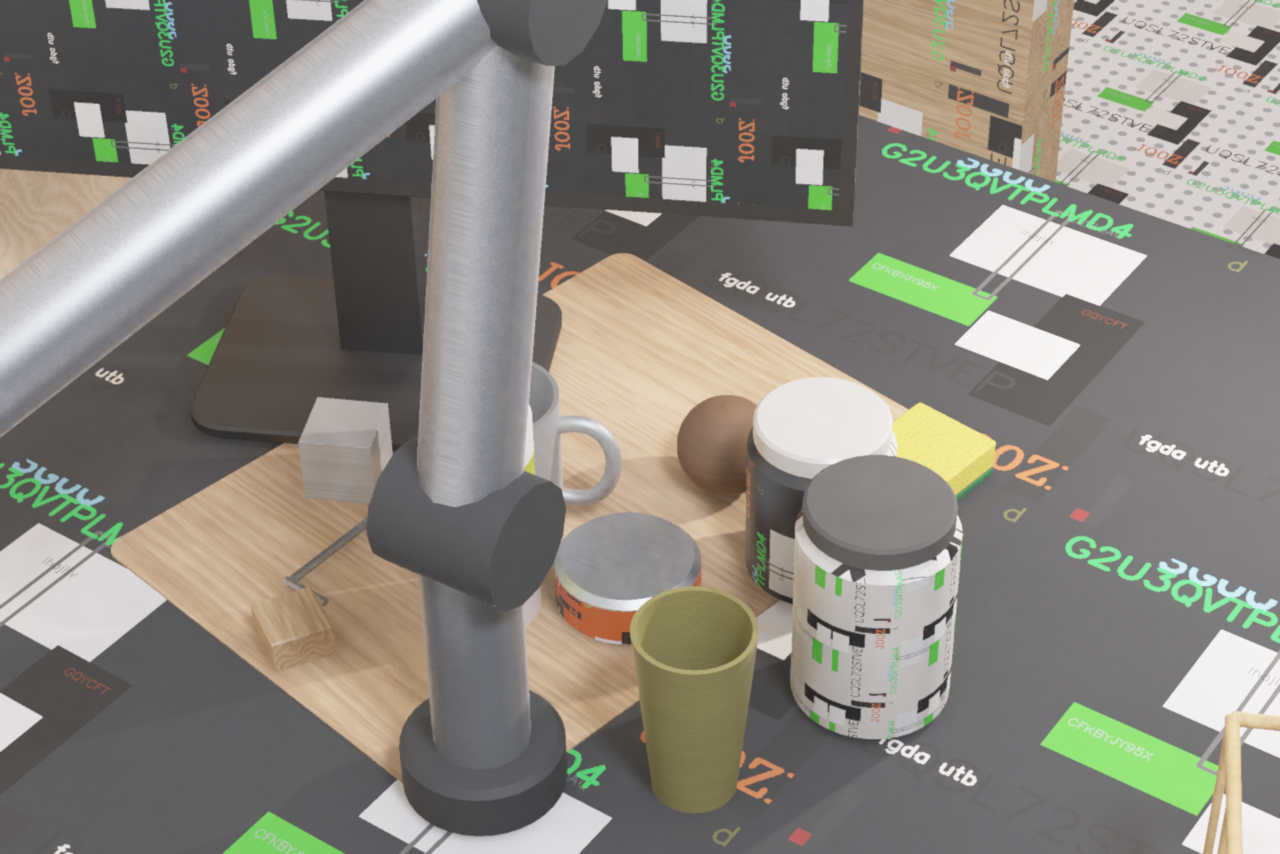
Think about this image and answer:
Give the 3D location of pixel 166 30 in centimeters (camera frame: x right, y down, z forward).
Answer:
(-28.3, -23.7, 154.5)

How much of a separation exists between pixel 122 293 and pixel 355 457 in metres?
0.482

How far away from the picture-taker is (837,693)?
1399mm

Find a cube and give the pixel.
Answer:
[344, 449]

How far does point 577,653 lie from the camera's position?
1476 millimetres

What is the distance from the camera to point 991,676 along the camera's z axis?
145.9 cm

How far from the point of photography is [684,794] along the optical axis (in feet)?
4.494

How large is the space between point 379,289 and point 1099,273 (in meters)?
0.493

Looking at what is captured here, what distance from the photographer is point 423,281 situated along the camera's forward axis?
1667mm

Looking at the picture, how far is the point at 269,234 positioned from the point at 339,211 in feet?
0.676

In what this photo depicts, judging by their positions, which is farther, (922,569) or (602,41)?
(602,41)

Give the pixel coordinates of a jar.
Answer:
[875,596]

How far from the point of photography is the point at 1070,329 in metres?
1.715

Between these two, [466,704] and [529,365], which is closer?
[529,365]

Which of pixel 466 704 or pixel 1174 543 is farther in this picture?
pixel 1174 543

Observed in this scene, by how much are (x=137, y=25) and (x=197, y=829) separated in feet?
1.605

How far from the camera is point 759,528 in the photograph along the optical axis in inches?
58.38

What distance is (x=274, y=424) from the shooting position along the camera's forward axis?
5.344 feet

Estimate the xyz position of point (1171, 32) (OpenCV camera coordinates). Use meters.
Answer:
(0.734, -0.545, 3.572)
